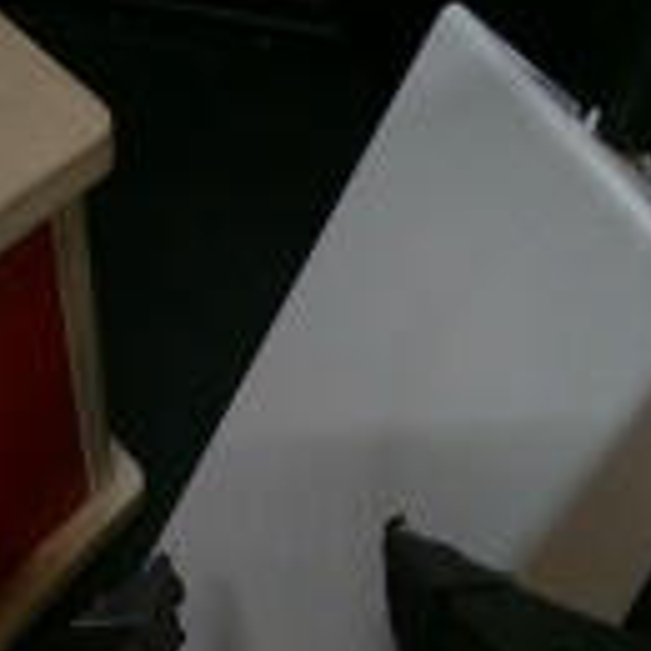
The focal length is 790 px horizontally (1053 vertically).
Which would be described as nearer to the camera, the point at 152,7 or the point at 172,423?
the point at 172,423

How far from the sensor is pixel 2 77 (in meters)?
0.19

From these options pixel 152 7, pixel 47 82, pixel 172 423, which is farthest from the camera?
pixel 152 7

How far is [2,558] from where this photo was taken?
0.22 meters

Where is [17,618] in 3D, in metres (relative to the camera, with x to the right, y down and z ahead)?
(-0.090, 0.064, 0.218)

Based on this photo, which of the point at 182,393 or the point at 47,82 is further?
the point at 182,393

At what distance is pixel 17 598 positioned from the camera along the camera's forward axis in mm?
221

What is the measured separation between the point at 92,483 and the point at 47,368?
1.69 inches

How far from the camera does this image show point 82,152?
0.18m

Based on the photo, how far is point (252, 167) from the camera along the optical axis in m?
0.35

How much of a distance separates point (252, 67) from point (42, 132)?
221mm

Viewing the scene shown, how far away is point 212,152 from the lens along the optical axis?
0.35 meters

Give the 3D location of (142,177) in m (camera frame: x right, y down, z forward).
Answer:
(-0.079, -0.047, 0.340)

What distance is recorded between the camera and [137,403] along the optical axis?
10.76 inches

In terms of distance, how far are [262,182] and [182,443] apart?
0.11 metres

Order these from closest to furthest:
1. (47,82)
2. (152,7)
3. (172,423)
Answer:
(47,82)
(172,423)
(152,7)

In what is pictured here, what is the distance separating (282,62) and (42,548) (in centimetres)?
23.3

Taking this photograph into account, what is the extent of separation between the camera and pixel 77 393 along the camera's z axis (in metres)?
0.22

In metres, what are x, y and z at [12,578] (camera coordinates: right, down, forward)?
(-0.093, 0.056, 0.223)

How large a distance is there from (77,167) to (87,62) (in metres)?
0.21

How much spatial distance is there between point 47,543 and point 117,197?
135 mm

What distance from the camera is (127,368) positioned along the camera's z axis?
0.28 m

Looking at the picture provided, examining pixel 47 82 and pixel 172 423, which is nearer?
pixel 47 82
